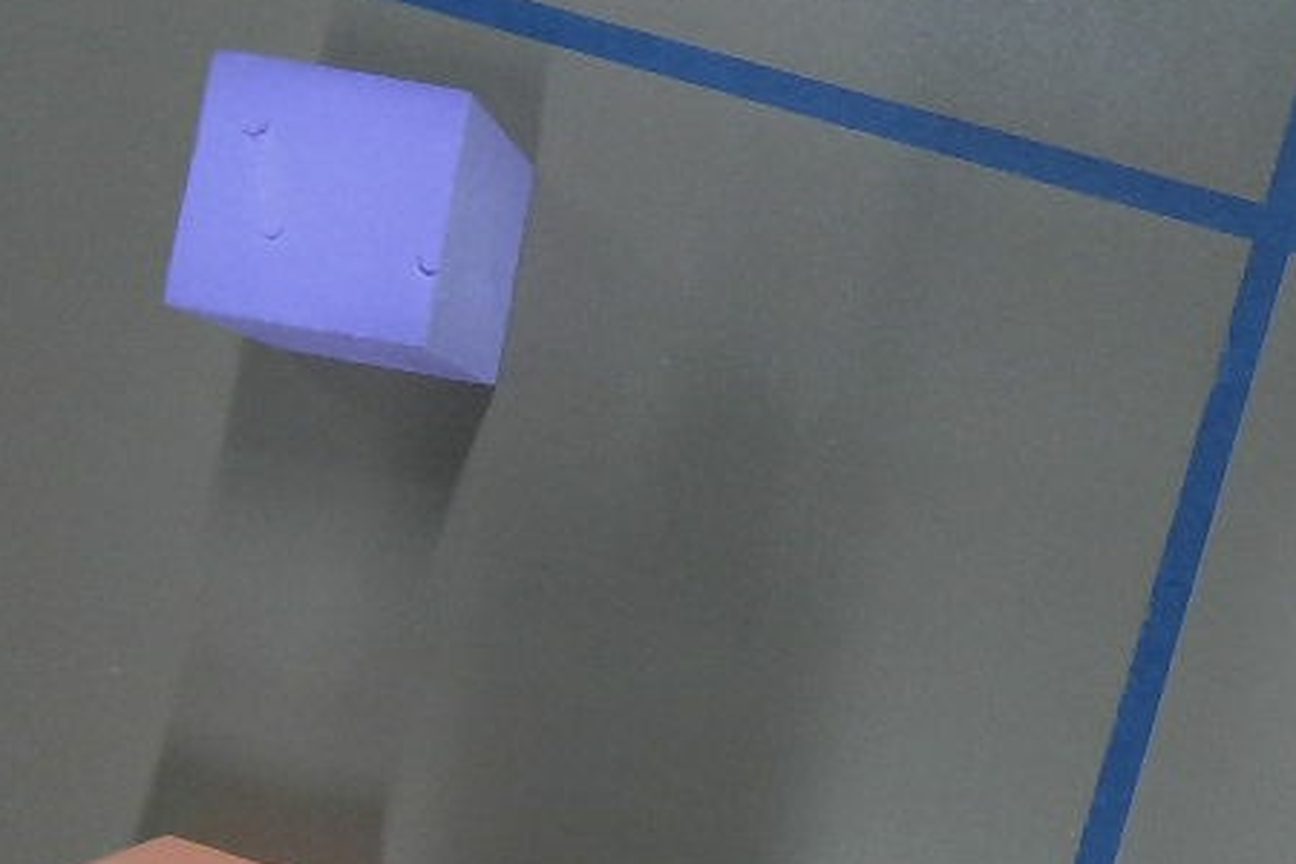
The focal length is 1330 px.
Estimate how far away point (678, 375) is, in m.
0.357
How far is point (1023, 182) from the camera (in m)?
0.357
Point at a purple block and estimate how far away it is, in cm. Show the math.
Position in the image: (352, 200)
Edges: (187, 186), (519, 245)
Span in pixels = sqrt((519 - 187)^2 + (245 - 186)^2) = 337 px
True span: about 7.9 cm
Depth = focal length * true span / span in pixels = 1330 * 7.9 / 337 = 31.2 cm
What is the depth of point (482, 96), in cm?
36.1
